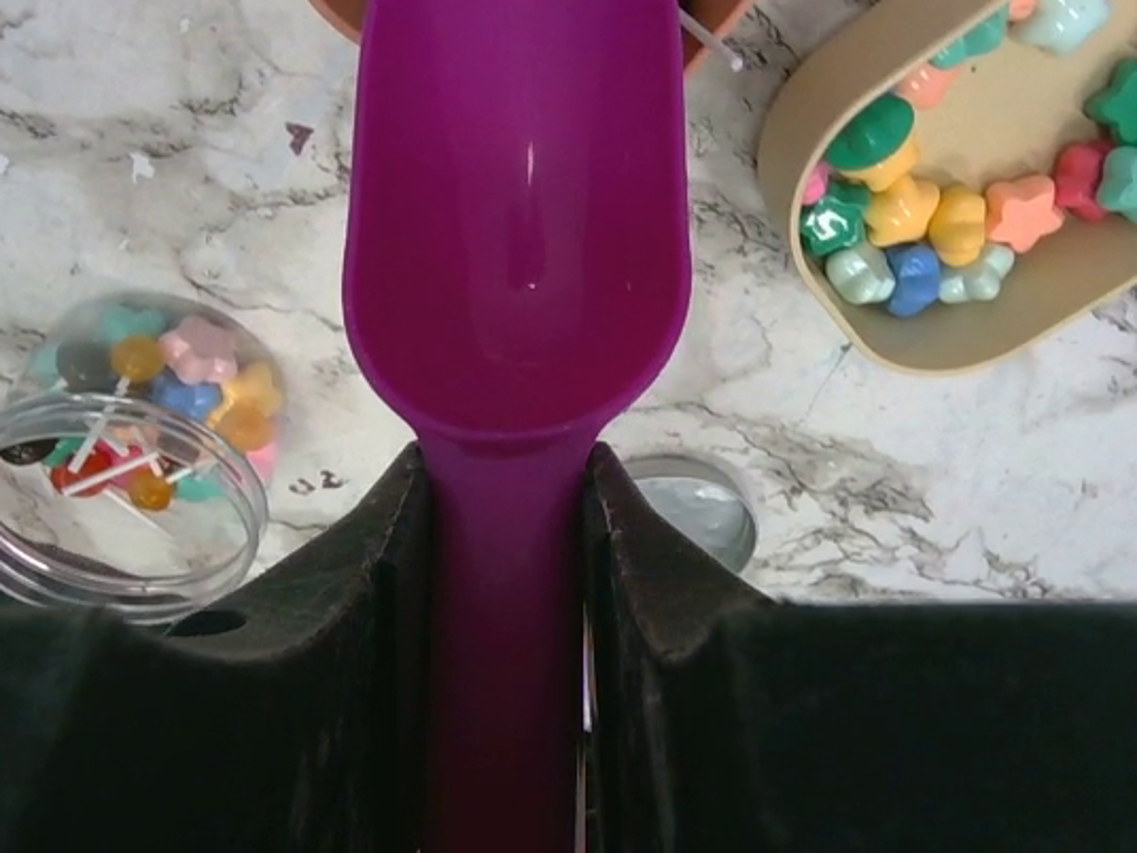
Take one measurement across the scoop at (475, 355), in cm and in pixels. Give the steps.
True size ~ 4.8 cm
Endpoints: (357, 355), (667, 355)
Apparent size = 667 - 357 = 310 px
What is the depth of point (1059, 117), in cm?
23.9
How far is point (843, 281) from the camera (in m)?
0.249
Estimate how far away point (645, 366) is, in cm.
13.0
